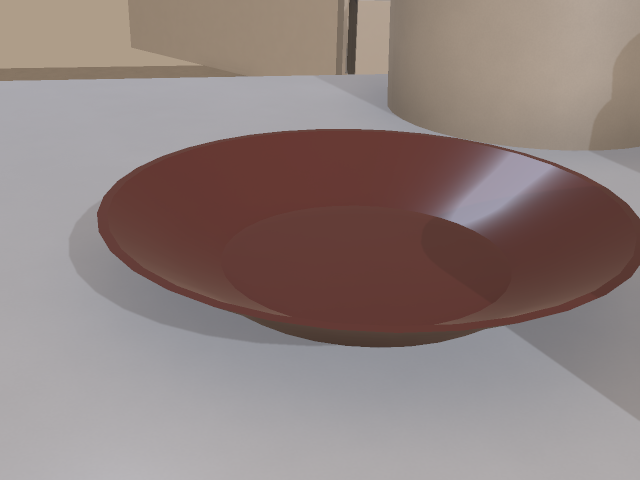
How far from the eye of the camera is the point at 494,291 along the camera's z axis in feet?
0.783

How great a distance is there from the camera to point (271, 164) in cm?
30.8

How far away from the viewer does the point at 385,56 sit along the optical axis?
45.81 inches

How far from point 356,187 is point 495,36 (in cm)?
12.3

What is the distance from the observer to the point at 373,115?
442mm

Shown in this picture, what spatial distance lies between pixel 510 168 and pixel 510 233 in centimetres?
3.5

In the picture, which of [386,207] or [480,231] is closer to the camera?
[480,231]

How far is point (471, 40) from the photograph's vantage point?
383 mm

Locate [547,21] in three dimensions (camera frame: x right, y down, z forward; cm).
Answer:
(10.4, -10.0, 36.5)

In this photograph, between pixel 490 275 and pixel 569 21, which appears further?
pixel 569 21

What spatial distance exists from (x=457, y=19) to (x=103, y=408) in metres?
0.272

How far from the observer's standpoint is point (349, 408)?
18.9cm

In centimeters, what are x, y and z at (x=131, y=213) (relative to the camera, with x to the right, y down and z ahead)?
(-5.8, -0.8, 24.7)

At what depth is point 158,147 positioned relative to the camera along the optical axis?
1.240ft

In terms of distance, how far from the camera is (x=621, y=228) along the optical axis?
0.786 ft

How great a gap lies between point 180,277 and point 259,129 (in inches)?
8.07

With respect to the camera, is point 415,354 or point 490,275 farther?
point 490,275
